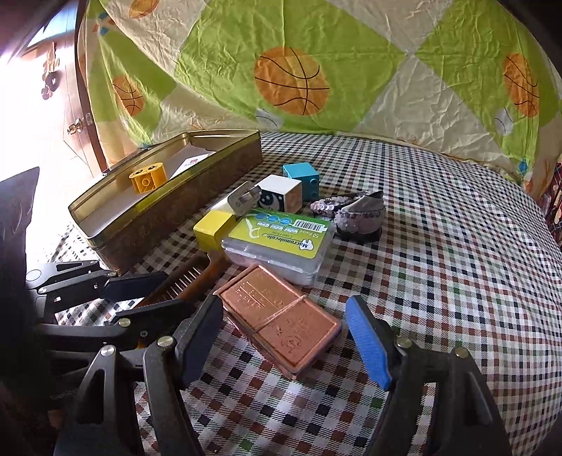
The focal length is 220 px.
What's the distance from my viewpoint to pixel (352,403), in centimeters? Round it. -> That's 9 centimeters.
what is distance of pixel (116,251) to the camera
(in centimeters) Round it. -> Estimated at 15 centimeters.
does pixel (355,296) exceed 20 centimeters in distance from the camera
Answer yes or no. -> No
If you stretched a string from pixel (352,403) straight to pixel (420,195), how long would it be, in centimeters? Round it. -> Looks like 25 centimeters.
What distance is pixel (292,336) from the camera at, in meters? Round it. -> Somewhere near 0.11 meters.
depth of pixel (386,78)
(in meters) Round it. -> About 0.29 meters.
